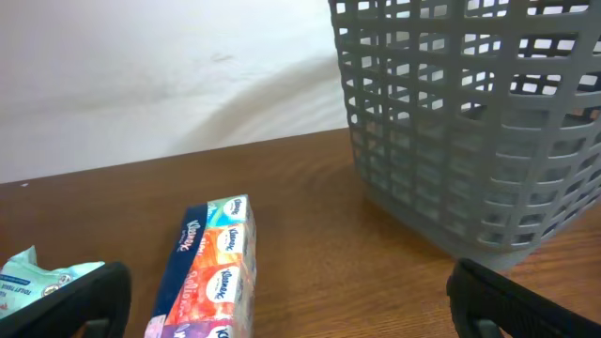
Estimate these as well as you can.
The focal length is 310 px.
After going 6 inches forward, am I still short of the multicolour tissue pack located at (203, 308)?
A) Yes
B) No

B

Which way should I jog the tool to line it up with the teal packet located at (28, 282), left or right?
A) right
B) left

B

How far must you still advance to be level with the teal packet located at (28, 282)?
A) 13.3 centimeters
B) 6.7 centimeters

A

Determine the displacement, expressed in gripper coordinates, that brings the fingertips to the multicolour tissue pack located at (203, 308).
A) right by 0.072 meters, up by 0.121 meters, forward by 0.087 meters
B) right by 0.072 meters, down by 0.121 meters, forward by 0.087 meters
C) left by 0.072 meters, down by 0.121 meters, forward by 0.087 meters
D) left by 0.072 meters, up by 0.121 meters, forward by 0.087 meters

C

